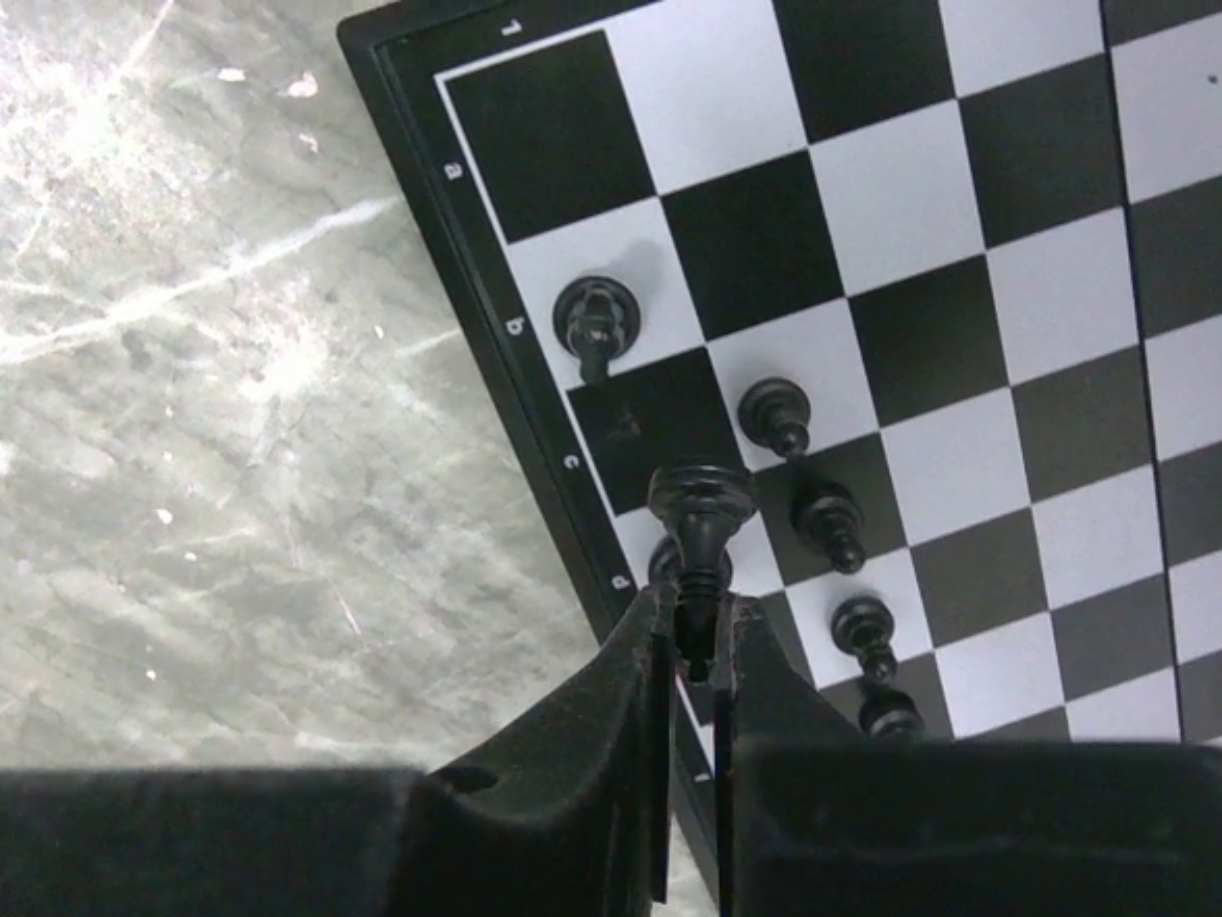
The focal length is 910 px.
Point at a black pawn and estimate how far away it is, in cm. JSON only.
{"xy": [772, 406], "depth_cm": 19.3}
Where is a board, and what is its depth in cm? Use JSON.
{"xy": [1058, 223], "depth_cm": 19.4}
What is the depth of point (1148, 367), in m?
0.210
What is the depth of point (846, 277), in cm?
19.2
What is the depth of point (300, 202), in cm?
18.6
